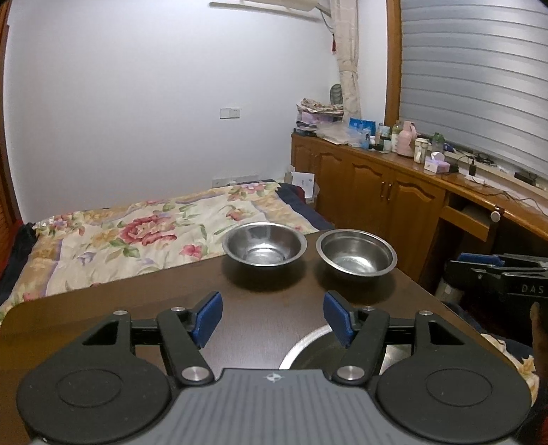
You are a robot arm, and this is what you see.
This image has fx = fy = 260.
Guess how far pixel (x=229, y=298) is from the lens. Approx. 351 millimeters.
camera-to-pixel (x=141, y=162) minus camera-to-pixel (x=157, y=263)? Approx. 981 millimeters.
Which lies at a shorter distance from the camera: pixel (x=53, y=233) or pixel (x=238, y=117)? Pixel (x=53, y=233).
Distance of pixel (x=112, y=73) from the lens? Approx. 1443 millimeters.
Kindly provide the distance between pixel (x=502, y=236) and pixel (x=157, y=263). Approx. 1092 millimeters.
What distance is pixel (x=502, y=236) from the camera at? Approx. 513 millimeters.
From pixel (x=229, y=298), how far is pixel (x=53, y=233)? Approx. 1121 millimeters.
